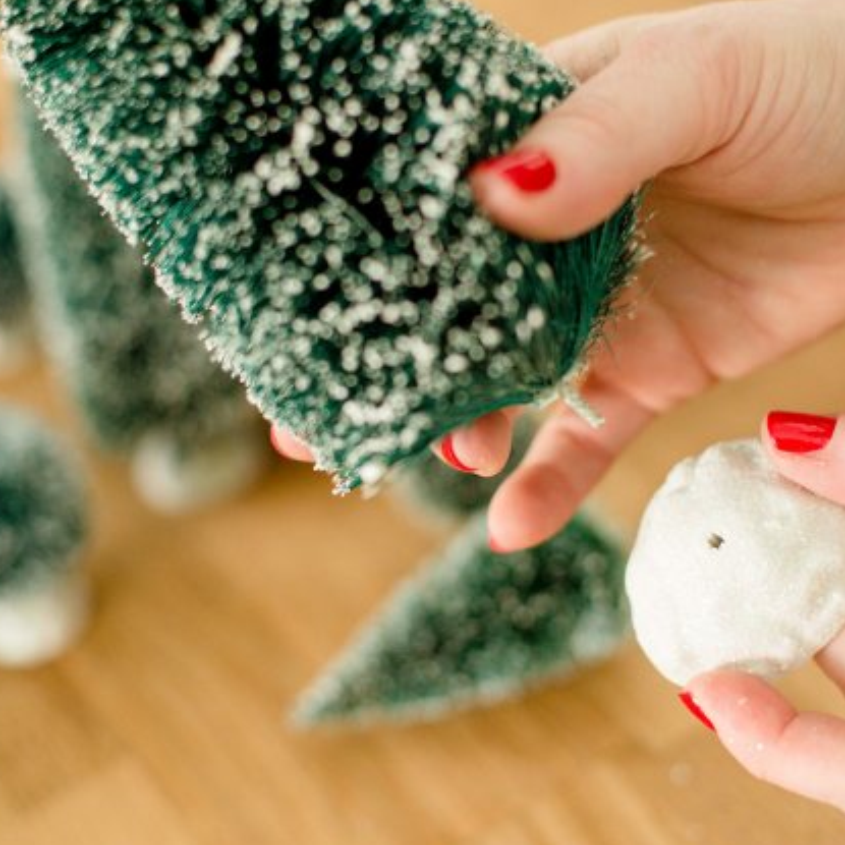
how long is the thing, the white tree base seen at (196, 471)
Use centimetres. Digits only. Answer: 4.2
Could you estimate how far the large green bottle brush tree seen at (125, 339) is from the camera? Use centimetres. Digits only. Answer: 61.6
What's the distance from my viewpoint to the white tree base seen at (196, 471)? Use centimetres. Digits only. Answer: 64.7
